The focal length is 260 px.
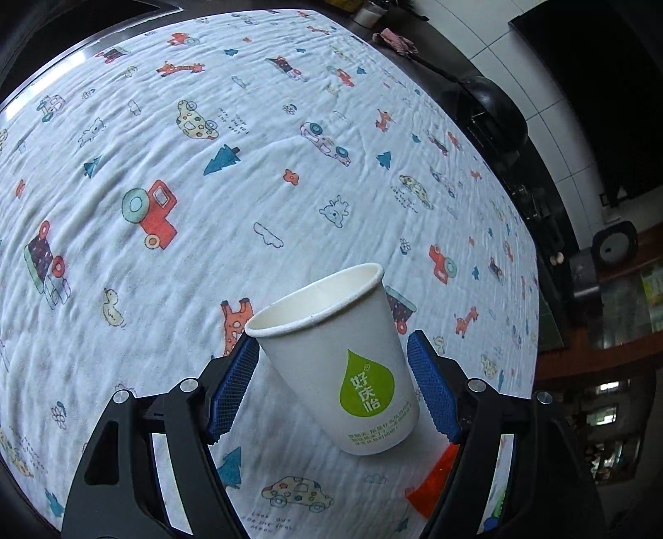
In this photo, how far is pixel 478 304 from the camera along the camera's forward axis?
26.0cm

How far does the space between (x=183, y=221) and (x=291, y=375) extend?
0.10 metres

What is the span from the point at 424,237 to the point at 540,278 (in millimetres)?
705

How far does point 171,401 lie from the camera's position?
0.06 meters

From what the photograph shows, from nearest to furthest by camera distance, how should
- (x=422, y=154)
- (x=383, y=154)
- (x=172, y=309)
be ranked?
1. (x=172, y=309)
2. (x=383, y=154)
3. (x=422, y=154)

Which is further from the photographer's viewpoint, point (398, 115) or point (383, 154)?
point (398, 115)

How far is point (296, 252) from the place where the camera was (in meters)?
0.16

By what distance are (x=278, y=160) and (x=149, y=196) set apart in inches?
3.74

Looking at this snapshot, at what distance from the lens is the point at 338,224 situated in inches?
7.27

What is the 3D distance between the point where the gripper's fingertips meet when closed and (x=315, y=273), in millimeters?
47

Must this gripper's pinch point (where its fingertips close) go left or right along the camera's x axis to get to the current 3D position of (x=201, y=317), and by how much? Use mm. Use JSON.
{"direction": "left", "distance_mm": 69}

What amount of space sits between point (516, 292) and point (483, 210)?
0.15 metres

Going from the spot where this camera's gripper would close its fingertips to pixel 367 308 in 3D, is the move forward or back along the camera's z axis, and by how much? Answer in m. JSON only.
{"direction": "back", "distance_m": 0.041}

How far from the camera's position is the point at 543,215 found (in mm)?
667

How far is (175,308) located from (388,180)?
208 mm

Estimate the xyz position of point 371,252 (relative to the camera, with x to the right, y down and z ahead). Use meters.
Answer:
(0.028, -0.012, 0.193)

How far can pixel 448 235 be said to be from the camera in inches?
10.31

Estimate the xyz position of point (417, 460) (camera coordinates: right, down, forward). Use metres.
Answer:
(0.070, 0.160, 0.161)

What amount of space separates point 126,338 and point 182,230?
2.68 inches

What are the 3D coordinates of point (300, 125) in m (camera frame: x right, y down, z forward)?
(-0.029, -0.123, 0.196)

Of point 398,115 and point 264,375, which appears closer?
point 264,375

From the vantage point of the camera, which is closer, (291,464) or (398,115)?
(291,464)

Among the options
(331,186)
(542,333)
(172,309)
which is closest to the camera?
(172,309)

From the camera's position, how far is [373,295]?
92 mm

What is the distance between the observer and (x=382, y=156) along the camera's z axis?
241mm

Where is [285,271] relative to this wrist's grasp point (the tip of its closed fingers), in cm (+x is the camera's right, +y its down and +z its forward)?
(-2.9, -3.3, 2.3)

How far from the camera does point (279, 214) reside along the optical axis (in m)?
0.16
